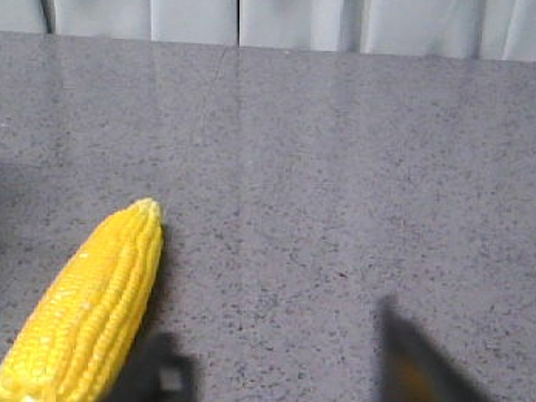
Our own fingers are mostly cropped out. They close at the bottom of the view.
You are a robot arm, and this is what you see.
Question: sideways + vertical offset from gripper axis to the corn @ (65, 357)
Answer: It's 9.5 centimetres to the left and 12.5 centimetres down in the gripper's frame.

